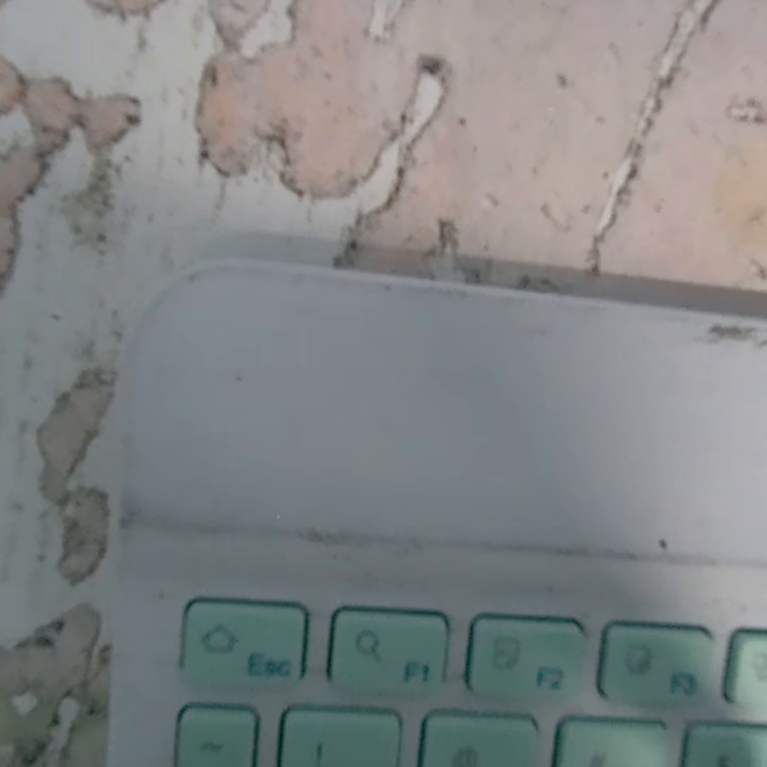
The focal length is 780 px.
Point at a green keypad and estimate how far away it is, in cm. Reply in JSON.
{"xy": [652, 673], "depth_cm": 9.4}
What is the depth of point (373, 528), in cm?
9.0
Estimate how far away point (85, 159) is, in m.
0.085
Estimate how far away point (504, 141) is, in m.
0.090
